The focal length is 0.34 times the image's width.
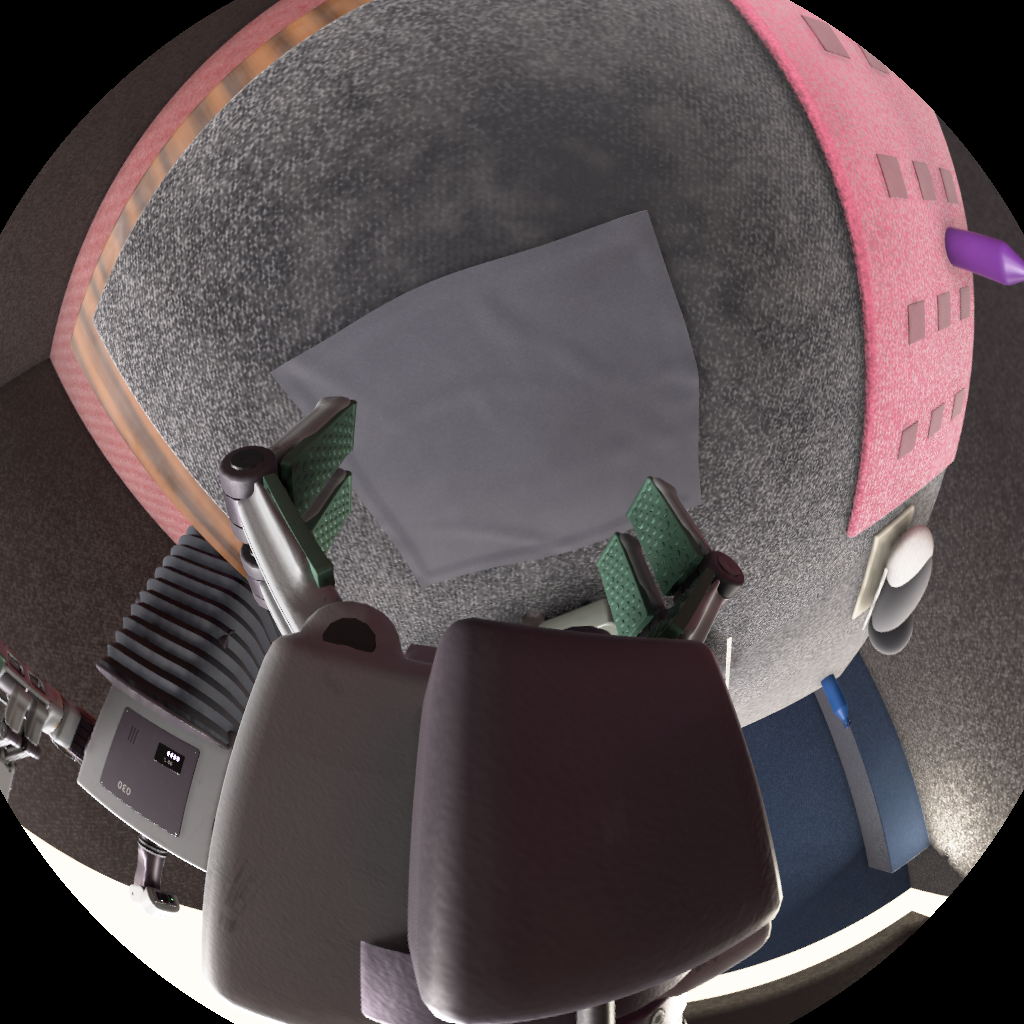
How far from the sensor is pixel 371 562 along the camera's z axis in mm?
352

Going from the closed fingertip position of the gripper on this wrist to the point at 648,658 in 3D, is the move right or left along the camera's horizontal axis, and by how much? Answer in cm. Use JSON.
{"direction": "right", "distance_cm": 2.1}

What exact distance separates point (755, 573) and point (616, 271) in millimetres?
406

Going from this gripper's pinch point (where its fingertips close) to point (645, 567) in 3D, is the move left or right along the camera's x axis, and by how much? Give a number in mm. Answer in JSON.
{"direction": "right", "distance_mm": 62}

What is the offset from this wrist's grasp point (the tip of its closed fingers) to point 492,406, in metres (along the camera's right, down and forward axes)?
(-0.007, -0.070, 0.115)

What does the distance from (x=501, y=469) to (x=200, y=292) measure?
315 millimetres

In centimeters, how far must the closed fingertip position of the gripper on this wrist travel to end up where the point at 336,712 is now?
10.7

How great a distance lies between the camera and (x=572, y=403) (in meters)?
0.251

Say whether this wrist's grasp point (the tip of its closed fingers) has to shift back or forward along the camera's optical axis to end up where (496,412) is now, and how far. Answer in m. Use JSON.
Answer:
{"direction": "forward", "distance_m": 0.118}

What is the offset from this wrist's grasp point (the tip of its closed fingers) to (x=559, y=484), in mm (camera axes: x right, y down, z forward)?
(47, -16, 159)

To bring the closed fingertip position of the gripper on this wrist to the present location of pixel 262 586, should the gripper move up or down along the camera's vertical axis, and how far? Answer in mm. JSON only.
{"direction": "down", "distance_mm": 29}

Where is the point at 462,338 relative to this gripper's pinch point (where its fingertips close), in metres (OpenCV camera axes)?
(-0.027, -0.112, 0.084)

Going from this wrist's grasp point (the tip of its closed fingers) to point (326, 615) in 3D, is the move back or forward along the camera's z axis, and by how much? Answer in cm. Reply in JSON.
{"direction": "back", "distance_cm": 8.8}

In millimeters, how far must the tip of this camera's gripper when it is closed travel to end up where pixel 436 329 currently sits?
148

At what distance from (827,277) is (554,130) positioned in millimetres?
257

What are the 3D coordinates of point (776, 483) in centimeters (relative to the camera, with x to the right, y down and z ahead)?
(28.4, -3.1, 30.1)

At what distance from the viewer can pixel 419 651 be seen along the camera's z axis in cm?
5.2

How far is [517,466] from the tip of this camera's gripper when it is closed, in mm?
151

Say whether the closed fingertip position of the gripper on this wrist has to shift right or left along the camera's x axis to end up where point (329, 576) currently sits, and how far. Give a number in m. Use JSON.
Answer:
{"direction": "left", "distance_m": 0.026}

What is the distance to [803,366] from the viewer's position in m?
0.223
